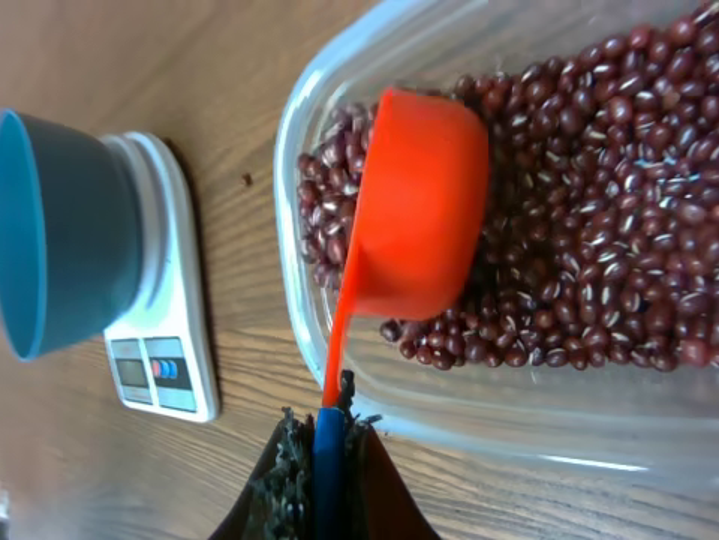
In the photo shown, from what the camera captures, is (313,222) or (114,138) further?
(114,138)

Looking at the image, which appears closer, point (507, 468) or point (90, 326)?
point (507, 468)

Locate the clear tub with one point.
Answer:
[541,420]

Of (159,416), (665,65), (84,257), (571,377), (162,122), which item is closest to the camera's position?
(665,65)

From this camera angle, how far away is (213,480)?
35.1cm

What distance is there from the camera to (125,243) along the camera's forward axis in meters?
0.30

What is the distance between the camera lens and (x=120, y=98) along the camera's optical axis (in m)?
0.43

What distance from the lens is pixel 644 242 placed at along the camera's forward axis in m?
0.14

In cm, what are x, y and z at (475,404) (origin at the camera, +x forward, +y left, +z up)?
(20.0, -4.7, -5.5)

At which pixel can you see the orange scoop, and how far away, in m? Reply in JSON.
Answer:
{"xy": [420, 203], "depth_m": 0.121}

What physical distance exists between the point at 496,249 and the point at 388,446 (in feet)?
0.40

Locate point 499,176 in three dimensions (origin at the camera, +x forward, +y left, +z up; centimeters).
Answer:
(15.6, -4.4, 3.0)

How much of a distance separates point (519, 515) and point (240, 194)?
9.08 inches

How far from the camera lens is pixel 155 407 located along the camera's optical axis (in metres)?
0.38

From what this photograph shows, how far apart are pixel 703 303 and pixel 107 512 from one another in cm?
59.2

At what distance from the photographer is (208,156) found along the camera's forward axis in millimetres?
331

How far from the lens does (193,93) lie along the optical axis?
341 mm

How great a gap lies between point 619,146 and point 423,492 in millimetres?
164

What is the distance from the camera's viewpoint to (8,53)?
0.63 metres
